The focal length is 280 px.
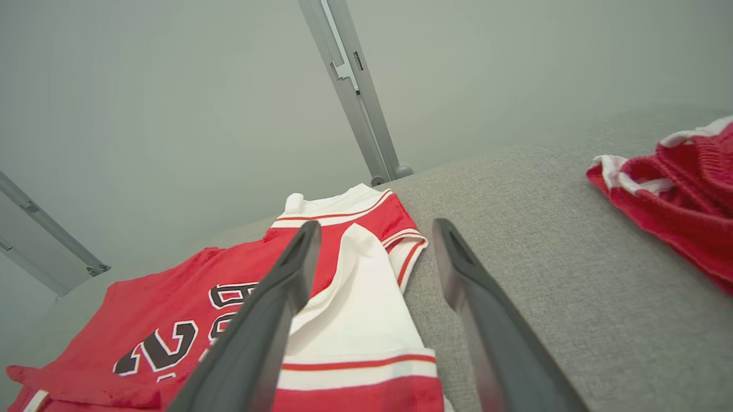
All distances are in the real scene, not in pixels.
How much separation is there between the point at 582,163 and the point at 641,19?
461mm

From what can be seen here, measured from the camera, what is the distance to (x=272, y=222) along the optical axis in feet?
1.357

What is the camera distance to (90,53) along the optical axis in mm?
550

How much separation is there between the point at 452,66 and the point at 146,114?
667 mm

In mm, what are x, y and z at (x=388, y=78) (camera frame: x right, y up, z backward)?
(47, 255, -565)

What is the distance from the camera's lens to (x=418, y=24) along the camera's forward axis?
0.509m

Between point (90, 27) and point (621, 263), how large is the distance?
87.6 centimetres

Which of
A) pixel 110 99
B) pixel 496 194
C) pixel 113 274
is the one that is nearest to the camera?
pixel 496 194

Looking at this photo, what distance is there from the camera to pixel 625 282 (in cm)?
16.3

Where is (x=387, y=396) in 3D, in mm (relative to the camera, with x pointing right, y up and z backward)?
(11, -99, -145)

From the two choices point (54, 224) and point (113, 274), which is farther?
point (54, 224)

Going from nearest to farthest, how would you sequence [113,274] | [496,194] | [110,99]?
[496,194] < [113,274] < [110,99]

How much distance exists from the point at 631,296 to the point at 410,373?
0.437 ft

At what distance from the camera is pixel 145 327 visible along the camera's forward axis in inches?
10.99

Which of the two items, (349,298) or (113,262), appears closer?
(349,298)

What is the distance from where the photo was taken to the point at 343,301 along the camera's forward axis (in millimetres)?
203

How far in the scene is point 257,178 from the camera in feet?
2.293

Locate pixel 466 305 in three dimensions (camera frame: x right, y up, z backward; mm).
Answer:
(28, -28, -78)

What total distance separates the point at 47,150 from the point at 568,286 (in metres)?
1.078

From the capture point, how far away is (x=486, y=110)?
58.6 cm

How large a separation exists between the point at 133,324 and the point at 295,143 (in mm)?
450

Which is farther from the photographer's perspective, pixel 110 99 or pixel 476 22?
pixel 110 99

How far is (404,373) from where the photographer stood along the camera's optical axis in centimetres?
15.0
